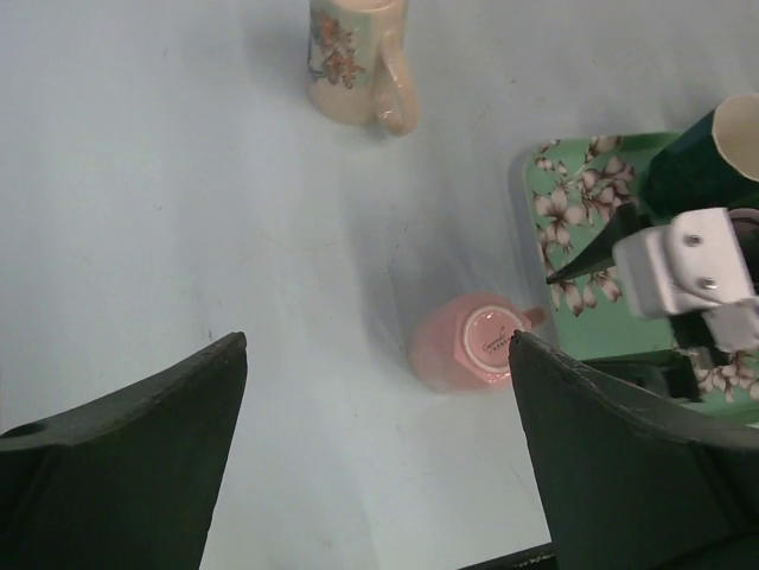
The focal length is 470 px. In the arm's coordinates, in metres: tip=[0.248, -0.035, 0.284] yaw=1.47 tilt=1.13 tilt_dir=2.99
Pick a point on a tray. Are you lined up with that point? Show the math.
Tray: pixel (578, 178)
Where the gripper would land, going straight down: (348, 384)
Error right in the picture ≈ 0.237 m
Error up in the picture ≈ 0.212 m
Picture right, in the arm's axes = (cos(yaw), sin(yaw)) = (cos(1.47), sin(1.47)) = (0.101, 0.995)
Picture up, in the arm's axes = (-sin(yaw), cos(yaw)) = (-0.995, 0.101)
Move = error right × picture right + error up × picture up = 0.237 × (0.101, 0.995) + 0.212 × (-0.995, 0.101) = (-0.187, 0.257) m
Goal = tip + move = (0.248, -0.035) + (-0.187, 0.257) = (0.061, 0.222) m
Distance to move = √((-0.187)² + 0.257²) = 0.318 m
Lined up (within 0.02 m)? 0.318 ≥ 0.02, so no
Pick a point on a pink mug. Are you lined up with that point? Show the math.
Pink mug: pixel (459, 344)
Where the gripper would land, going straight down: (348, 384)
Error right in the picture ≈ 0.073 m
Error up in the picture ≈ 0.022 m
Picture right, in the arm's axes = (cos(yaw), sin(yaw)) = (cos(1.47), sin(1.47)) = (0.101, 0.995)
Picture up, in the arm's axes = (-sin(yaw), cos(yaw)) = (-0.995, 0.101)
Move = error right × picture right + error up × picture up = 0.073 × (0.101, 0.995) + 0.022 × (-0.995, 0.101) = (-0.015, 0.075) m
Goal = tip + move = (0.248, -0.035) + (-0.015, 0.075) = (0.233, 0.040) m
Distance to move = √((-0.015)² + 0.075²) = 0.076 m
Lined up (within 0.02 m)? 0.076 ≥ 0.02, so no
